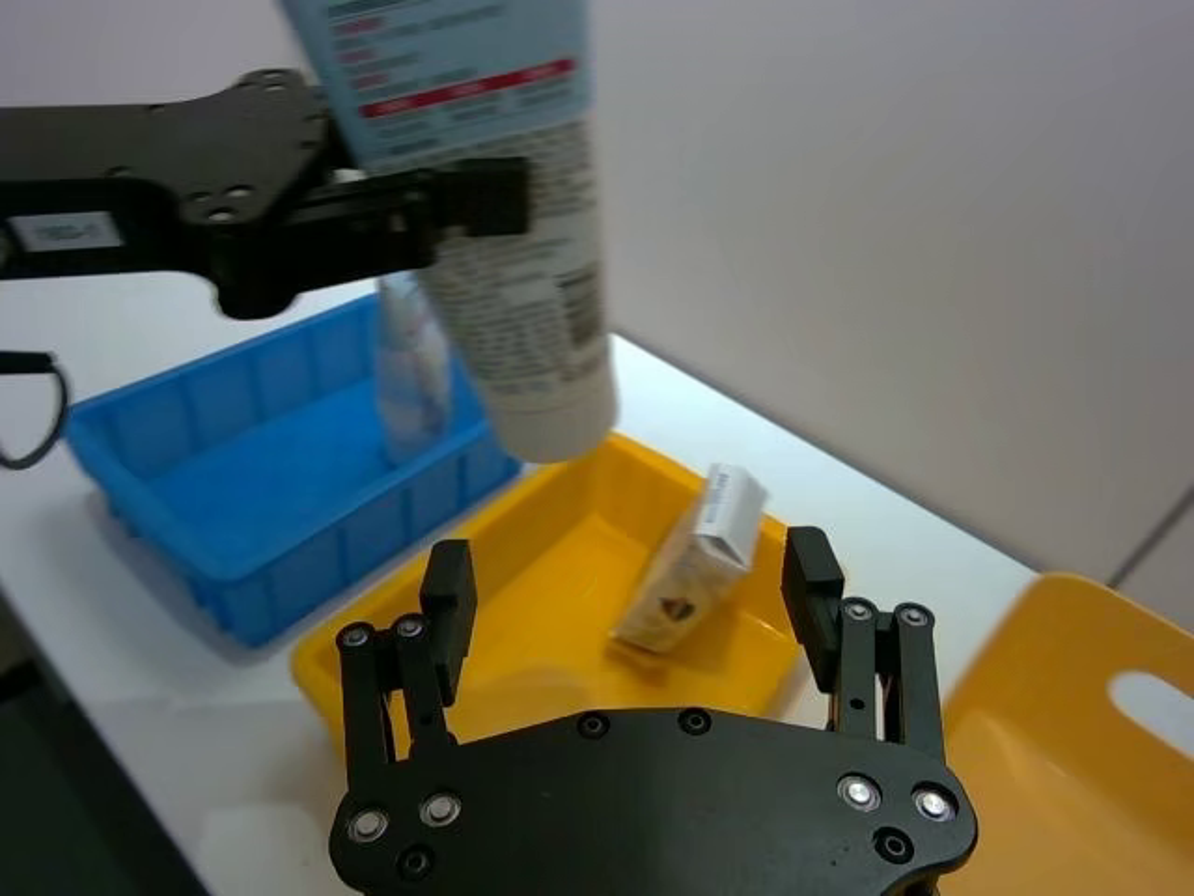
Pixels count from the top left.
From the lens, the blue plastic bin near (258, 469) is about 49.3 cm away.
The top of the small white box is 11.1 cm above the table.
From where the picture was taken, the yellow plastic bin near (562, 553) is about 47.8 cm away.
